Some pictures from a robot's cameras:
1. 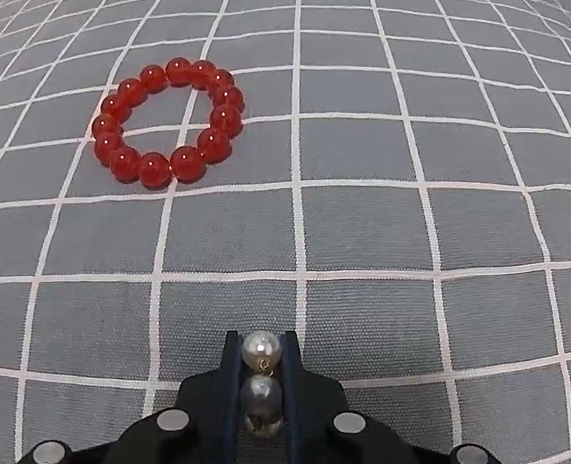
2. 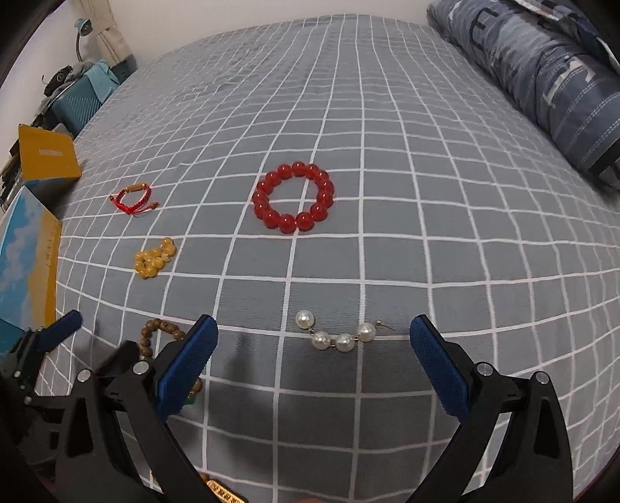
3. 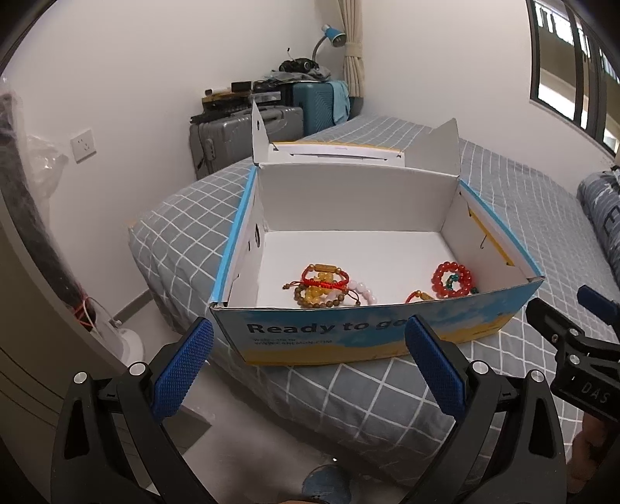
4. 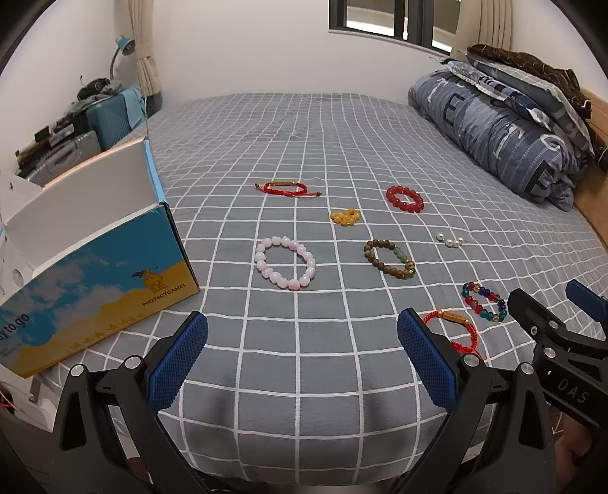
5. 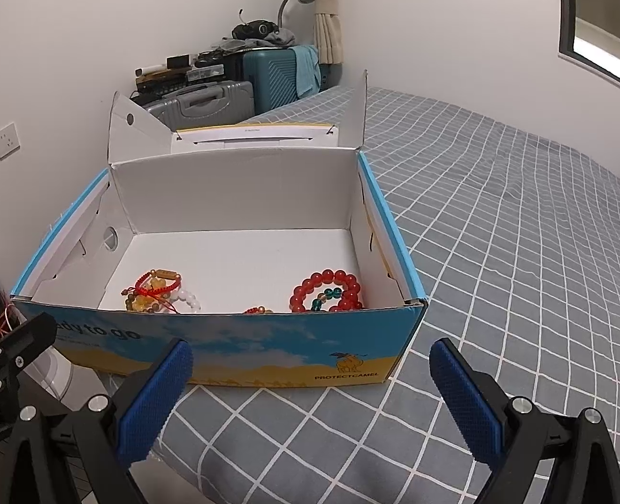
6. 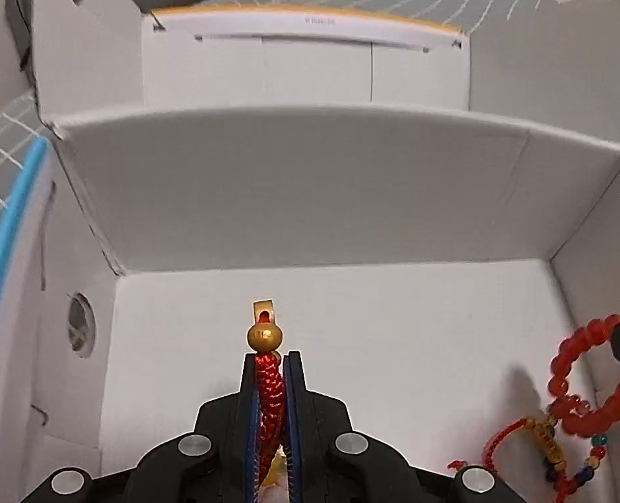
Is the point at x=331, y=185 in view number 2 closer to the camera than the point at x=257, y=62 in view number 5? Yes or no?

yes

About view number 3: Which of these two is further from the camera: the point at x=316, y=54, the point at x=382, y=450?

the point at x=316, y=54

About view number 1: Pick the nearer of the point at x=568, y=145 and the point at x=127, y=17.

the point at x=568, y=145

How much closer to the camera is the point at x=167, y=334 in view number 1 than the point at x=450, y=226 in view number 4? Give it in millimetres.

203 mm

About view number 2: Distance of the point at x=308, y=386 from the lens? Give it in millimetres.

127 mm

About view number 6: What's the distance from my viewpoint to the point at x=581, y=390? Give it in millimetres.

225 mm

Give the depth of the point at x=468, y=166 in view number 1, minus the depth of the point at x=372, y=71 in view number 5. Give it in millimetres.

-982 mm

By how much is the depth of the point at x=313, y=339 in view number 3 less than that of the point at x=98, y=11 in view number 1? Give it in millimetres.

55 mm

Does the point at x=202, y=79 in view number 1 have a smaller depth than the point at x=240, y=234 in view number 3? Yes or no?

yes

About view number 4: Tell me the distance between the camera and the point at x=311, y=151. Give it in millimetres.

548 mm

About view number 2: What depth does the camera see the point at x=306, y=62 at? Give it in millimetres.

428 mm

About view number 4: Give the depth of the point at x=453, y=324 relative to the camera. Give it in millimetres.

201 mm

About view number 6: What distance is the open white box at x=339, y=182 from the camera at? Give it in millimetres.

202 mm

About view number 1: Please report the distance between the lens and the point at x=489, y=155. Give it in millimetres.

159 mm

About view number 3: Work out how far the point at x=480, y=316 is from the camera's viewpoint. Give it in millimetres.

194 mm

